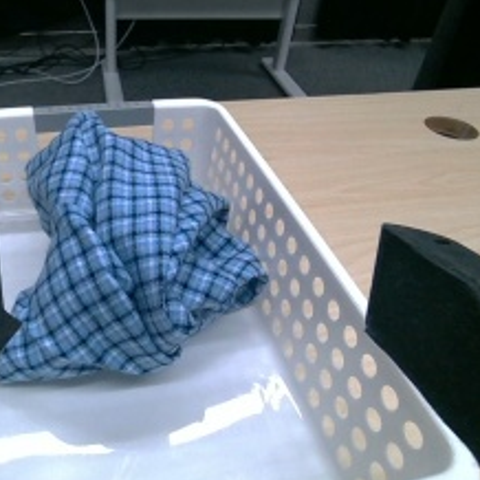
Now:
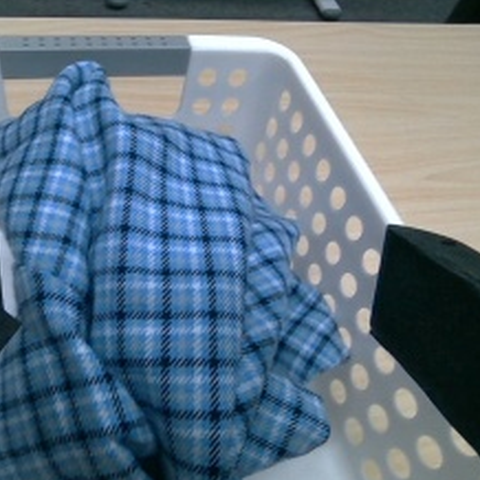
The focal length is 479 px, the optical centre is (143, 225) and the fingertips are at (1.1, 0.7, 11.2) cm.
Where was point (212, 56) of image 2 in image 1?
[169, 110]
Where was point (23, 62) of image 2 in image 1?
[48, 122]
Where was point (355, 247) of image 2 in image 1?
[271, 222]
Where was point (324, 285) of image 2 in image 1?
[254, 244]
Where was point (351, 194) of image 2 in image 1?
[265, 191]
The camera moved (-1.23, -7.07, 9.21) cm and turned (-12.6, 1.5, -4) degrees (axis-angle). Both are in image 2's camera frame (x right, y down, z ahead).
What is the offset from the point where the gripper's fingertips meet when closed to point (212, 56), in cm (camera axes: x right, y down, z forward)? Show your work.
Match in image 1: (169, 110)
Lens distortion: small
Without the rotation = (169, 110) rotated by (12.6, -1.5, 4) degrees = (171, -7)
Disparity in y = -7 - 56 = -63 px
Pixels from centre = -7 - 225 = -232 px
Depth = (focal length · move down - pixels from centre · move ahead) / disparity = (479 · (-7.07) - (-232) · 9.21) / (-63) = (-3386.53 - (-2136.72)) / (-63) = -1249.81 / (-63) = 19.8 cm
Right of the camera = (x - centre x) · depth / focal length = (212 - 143) · 19.8 / 479 = 2.9 cm
Down from the camera = (y - centre y) · depth / focal length = (56 - 225) · 19.8 / 479 = -7.0 cm
From the fingertips = (right, down, depth) - fingertips = (2.9, -7.0, 19.8) - (1.1, 0.7, 11.2) = (1.8, -7.7, 8.6) cm
Between the fingers? no
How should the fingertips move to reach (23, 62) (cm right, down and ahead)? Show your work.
Match in image 1: (48, 122)
Lens distortion: small
Without the rotation = (48, 122) rotated by (12.6, -1.5, 4) degrees = (39, -4)
Disparity in y = -4 - 62 = -66 px
Pixels from centre = -4 - 225 = -229 px
Depth = (focal length · move down - pixels from centre · move ahead) / disparity = (479 · (-7.07) - (-229) · 9.21) / (-66) = (-3386.53 - (-2109.09)) / (-66) = -1277.44 / (-66) = 19.4 cm
Right of the camera = (x - centre x) · depth / focal length = (23 - 143) · 19.4 / 479 = -4.9 cm
Down from the camera = (y - centre y) · depth / focal length = (62 - 225) · 19.4 / 479 = -6.6 cm
From the fingertips = (right, down, depth) - fingertips = (-4.9, -6.6, 19.4) - (1.1, 0.7, 11.2) = (-6.0, -7.3, 8.2) cm
Between the fingers? no
